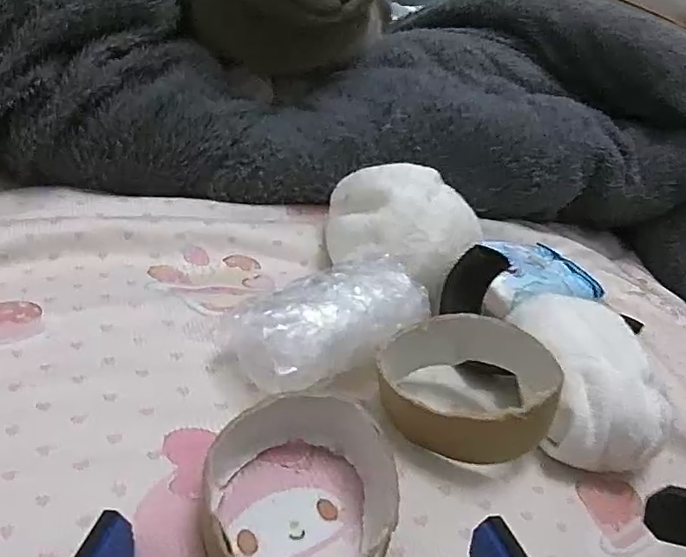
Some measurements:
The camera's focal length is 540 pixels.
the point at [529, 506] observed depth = 14.3 cm
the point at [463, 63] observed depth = 35.3 cm
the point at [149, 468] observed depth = 12.4 cm
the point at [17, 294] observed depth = 16.6 cm
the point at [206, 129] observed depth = 25.1 cm
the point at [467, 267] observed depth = 20.8 cm
